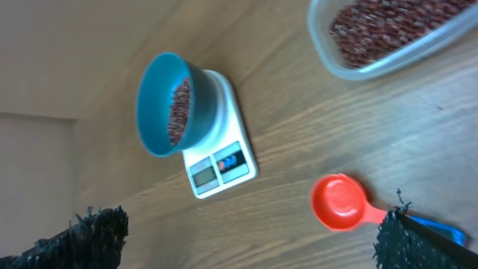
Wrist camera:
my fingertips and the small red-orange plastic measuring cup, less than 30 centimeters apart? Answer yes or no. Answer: yes
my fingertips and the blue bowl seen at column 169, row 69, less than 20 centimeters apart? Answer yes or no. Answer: no
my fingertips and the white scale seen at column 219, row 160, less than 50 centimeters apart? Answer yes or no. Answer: yes
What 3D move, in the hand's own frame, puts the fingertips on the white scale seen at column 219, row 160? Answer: left: 6.4 centimeters, down: 16.5 centimeters, forward: 31.0 centimeters
